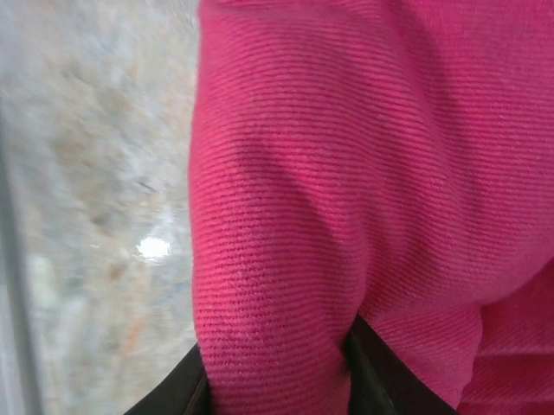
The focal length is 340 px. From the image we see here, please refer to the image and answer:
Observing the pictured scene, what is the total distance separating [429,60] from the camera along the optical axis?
0.087 meters

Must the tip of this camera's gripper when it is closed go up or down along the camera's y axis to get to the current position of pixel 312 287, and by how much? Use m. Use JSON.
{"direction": "up", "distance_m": 0.019}

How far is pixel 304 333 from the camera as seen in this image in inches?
2.53

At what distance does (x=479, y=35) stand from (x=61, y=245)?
0.926 ft

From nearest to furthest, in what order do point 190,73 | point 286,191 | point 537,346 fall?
1. point 286,191
2. point 537,346
3. point 190,73

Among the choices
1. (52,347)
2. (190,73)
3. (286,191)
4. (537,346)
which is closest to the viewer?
(286,191)

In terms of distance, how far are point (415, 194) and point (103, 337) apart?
22.3 cm

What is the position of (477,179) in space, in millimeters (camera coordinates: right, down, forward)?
(48, -7, 83)

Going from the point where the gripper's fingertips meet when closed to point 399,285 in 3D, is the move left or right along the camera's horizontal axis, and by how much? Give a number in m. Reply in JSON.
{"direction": "right", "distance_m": 0.028}

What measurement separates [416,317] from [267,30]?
82mm

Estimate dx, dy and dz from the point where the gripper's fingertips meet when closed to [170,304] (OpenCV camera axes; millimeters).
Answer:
(-66, 21, 102)

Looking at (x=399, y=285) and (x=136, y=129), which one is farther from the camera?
(x=136, y=129)

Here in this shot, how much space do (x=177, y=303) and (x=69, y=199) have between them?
0.427ft

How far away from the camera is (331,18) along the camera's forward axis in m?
0.076

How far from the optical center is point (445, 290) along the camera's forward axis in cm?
8.7

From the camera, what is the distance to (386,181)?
79 millimetres

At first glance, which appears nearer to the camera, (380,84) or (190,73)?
(380,84)

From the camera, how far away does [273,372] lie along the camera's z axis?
0.062 meters

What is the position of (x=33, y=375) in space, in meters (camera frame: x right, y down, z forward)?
(-0.187, 0.126, 0.254)

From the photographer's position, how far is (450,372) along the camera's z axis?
0.097 metres

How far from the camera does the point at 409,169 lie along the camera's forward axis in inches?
3.19

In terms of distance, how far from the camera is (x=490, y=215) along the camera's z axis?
82mm

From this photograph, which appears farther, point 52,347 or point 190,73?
point 52,347

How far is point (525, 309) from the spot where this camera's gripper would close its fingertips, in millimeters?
78

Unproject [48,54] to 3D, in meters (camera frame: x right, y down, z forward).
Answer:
(-0.198, -0.131, 0.286)

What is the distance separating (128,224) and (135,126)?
65 millimetres

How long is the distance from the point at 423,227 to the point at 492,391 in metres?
0.071
